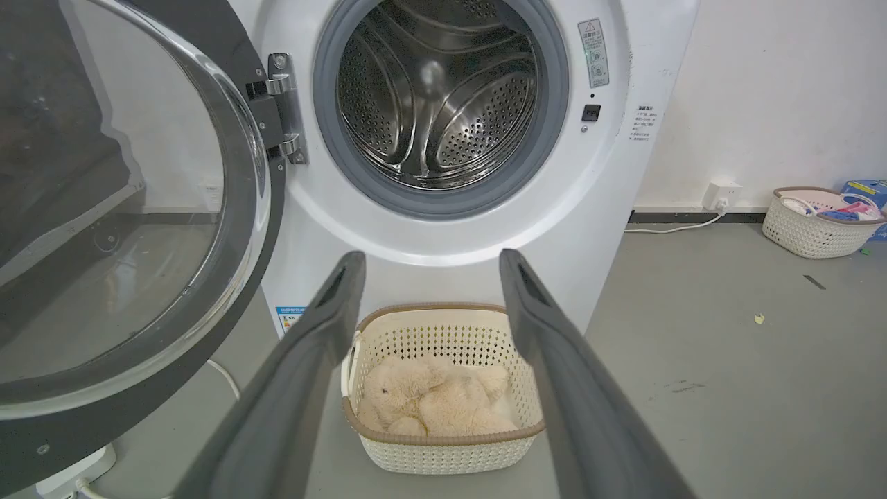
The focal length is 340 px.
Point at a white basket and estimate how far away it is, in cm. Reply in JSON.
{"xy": [460, 331], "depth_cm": 62.8}
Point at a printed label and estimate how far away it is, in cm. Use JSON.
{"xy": [590, 26], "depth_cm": 40.5}
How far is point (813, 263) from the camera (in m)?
0.99
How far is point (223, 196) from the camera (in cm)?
35.8
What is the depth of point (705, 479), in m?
0.51
